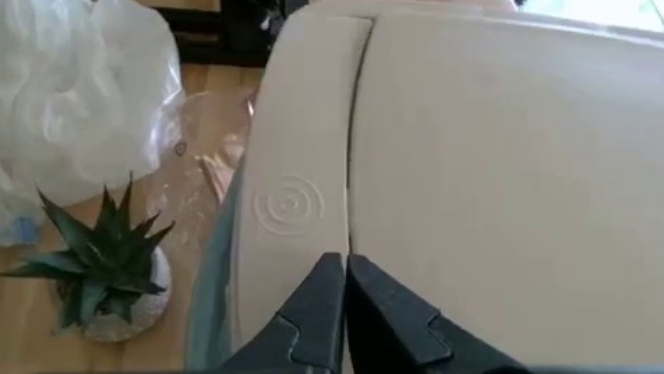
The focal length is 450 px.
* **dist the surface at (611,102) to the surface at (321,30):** 11.1cm
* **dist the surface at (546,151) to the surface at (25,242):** 42.4cm
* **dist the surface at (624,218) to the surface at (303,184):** 10.7cm
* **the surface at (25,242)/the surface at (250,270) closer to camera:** the surface at (250,270)
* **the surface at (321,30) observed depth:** 16.8cm
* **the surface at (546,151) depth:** 15.9cm
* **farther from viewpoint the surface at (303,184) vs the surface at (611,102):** the surface at (611,102)
